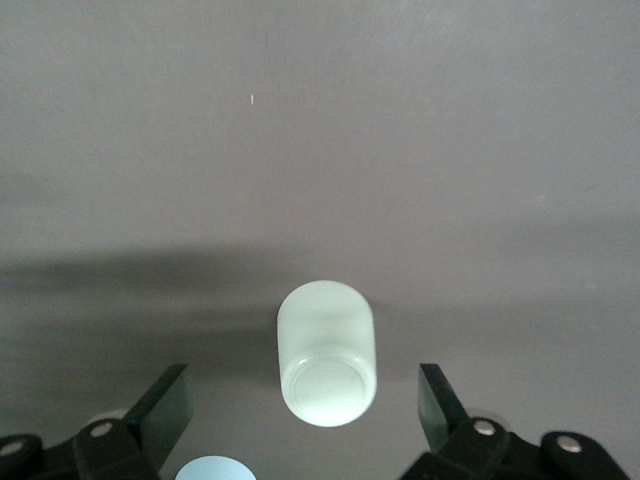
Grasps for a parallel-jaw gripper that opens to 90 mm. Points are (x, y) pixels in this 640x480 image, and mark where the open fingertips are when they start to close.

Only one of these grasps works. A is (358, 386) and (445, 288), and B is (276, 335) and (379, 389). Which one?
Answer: B

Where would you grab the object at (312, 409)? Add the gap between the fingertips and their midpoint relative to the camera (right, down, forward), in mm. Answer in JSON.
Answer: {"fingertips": [[265, 361], [388, 353]], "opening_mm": 80, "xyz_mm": [3, 74, 248]}

